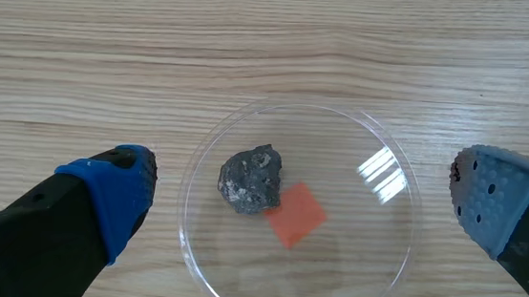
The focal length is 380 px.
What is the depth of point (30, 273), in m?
0.07
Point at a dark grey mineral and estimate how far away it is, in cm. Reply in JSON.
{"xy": [249, 179], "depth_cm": 15.5}
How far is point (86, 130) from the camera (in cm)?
17.6
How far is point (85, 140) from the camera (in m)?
0.17
